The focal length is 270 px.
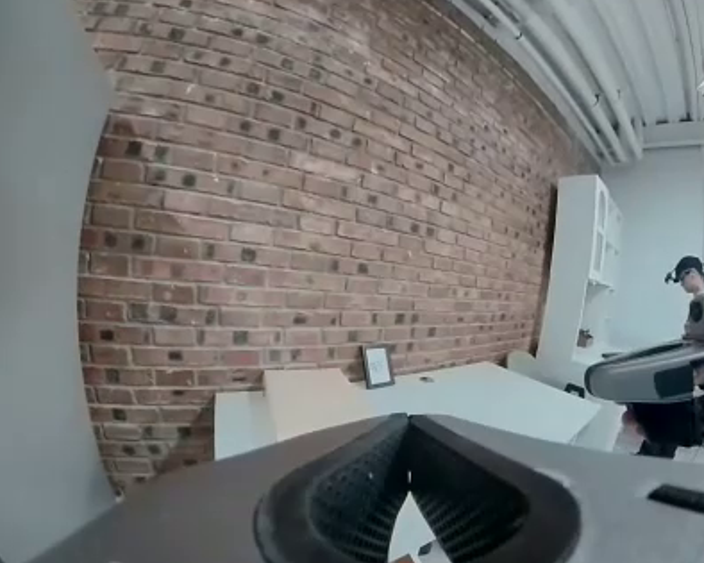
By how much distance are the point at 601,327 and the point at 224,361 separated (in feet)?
8.226

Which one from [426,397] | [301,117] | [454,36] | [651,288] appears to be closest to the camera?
[301,117]

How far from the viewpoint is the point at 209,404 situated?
725 mm

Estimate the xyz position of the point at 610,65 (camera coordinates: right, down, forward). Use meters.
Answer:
(1.458, -1.337, 0.877)

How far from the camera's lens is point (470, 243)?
1.115 meters

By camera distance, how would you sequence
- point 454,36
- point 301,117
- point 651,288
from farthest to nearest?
point 651,288 → point 454,36 → point 301,117

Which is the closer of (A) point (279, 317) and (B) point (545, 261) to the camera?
(A) point (279, 317)

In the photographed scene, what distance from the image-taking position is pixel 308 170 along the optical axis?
777 mm

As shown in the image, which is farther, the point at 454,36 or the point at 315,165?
the point at 454,36

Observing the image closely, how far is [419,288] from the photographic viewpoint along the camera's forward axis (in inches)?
39.74

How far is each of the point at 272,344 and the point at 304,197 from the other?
0.440 meters

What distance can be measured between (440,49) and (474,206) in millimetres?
730

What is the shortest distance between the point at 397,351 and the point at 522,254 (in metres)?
0.951

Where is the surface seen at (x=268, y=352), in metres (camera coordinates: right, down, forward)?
(-0.249, 0.210, 0.790)

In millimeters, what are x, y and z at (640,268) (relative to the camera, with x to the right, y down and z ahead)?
(2589, -123, 1601)

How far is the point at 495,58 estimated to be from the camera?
1.070 metres

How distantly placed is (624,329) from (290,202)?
2.874m

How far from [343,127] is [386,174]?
0.691 ft

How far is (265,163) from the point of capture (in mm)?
723

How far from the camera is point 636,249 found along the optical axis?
64.27 inches

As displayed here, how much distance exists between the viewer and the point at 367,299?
3.008 feet

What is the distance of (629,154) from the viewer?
4.965ft

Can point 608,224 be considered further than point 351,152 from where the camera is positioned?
Yes
